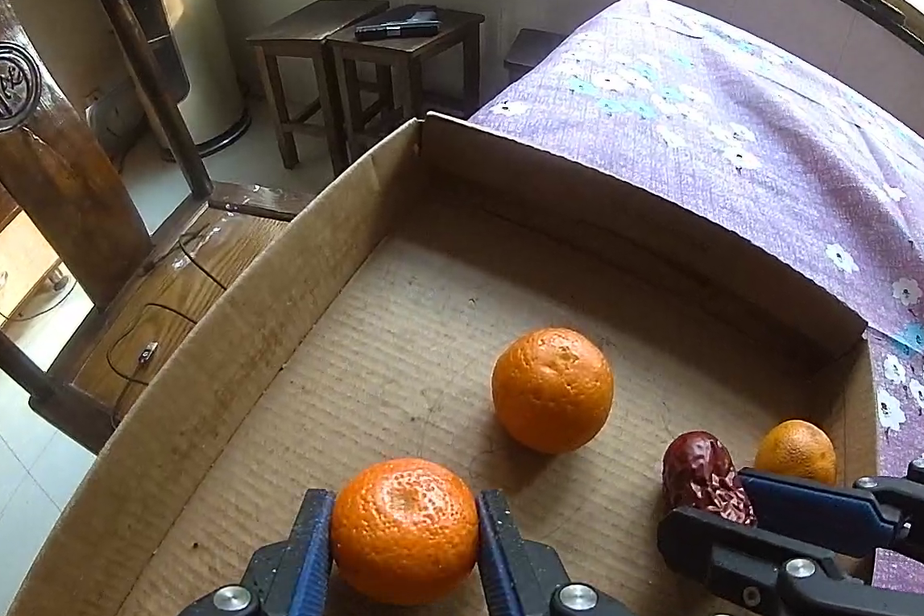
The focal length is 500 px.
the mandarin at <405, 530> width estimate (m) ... 0.033
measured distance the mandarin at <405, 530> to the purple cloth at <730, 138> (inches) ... 13.1
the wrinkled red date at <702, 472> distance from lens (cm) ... 12.0
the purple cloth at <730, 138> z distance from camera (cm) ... 25.6
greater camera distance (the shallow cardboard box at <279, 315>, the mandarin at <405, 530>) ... shallow cardboard box
